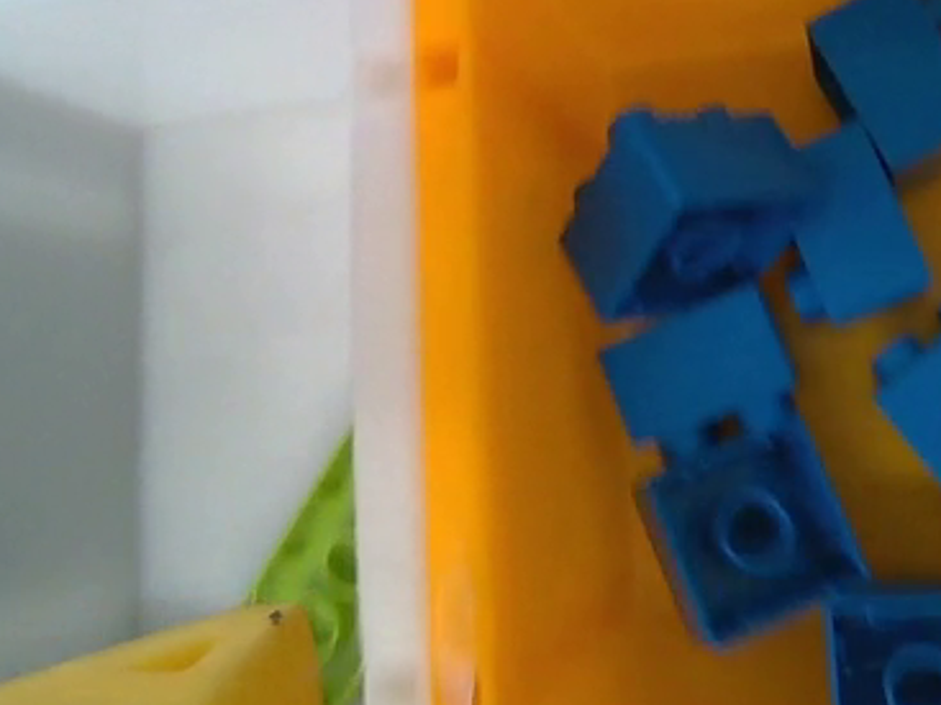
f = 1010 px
(1) Mirror the photo across its vertical centre line. From the small lime-green plastic brick at (x=308, y=572), which way is the blue brick at (x=691, y=206) now, left or right?
Solution: Left
(2) After a horizontal flip of the picture, would the small lime-green plastic brick at (x=308, y=572) sit further to the right or left than the blue brick at (x=691, y=206)?
Solution: Right
(3) If the image is read out row by row starting from the top, is the blue brick at (x=691, y=206) reached before the small lime-green plastic brick at (x=308, y=572)?
Solution: Yes
